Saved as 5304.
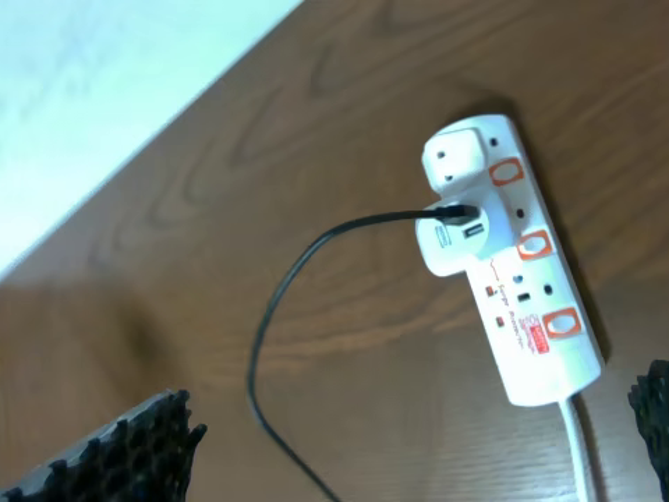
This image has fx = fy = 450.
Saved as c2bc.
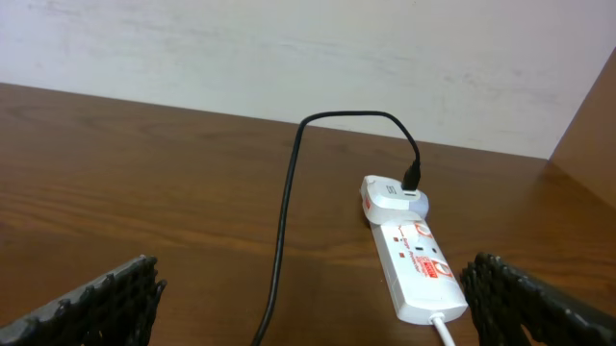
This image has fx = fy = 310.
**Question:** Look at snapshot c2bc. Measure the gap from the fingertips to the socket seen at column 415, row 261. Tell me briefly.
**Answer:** Estimated at 24.8 centimeters.

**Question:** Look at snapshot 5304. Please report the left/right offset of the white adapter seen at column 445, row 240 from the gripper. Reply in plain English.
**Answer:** 3.1 centimeters to the right to line up with the white adapter seen at column 445, row 240.

